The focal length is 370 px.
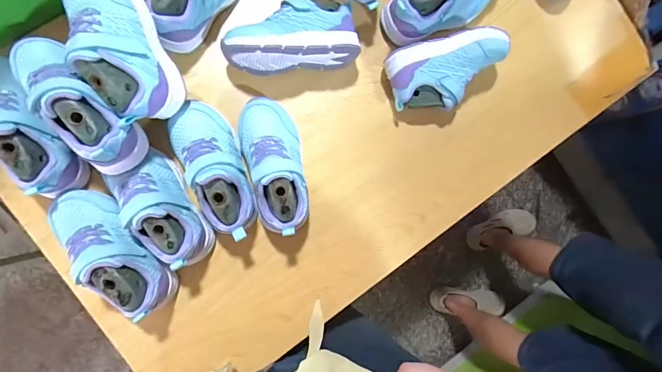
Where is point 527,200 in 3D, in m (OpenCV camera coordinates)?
(0.719, 0.052, 1.336)

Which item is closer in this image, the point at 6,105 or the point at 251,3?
the point at 6,105

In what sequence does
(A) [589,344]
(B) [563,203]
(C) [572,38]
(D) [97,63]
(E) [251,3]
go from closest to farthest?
1. (D) [97,63]
2. (E) [251,3]
3. (C) [572,38]
4. (A) [589,344]
5. (B) [563,203]

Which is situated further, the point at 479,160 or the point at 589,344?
the point at 589,344

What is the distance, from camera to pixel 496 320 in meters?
0.92

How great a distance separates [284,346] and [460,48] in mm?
412

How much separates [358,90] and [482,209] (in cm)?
98.9

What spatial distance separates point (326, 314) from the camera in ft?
1.48

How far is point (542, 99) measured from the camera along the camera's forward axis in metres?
0.51

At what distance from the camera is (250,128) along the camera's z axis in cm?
41.3

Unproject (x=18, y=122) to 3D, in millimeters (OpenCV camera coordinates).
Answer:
(-298, -60, 358)

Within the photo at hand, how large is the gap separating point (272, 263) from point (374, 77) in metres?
0.27

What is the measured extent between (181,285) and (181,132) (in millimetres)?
178

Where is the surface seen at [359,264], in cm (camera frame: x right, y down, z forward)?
(3.6, 9.8, 46.4)

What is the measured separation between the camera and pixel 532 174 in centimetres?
136.7

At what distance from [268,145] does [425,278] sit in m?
1.03

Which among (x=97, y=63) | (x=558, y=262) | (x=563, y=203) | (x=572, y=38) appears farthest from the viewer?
(x=563, y=203)

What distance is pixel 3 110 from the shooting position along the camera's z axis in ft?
1.17

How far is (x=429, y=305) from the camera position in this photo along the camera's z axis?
50.82 inches

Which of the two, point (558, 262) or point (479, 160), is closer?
point (479, 160)

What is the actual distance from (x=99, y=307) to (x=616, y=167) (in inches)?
54.60

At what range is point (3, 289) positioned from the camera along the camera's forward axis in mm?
1100

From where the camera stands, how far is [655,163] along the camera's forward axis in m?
1.31
